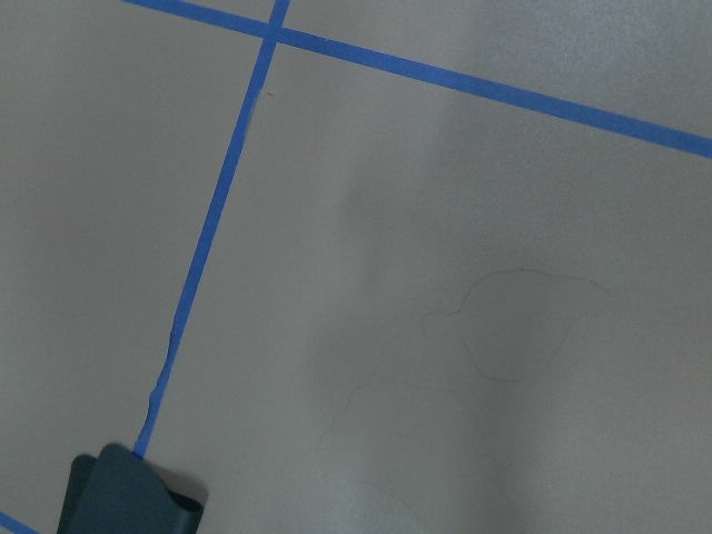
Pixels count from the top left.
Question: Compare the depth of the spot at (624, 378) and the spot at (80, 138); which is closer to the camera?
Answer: spot at (624, 378)

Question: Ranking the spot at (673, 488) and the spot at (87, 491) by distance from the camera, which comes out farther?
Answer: spot at (87, 491)

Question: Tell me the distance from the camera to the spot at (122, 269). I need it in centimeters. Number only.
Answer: 36.3

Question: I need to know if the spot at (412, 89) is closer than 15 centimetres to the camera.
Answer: nope

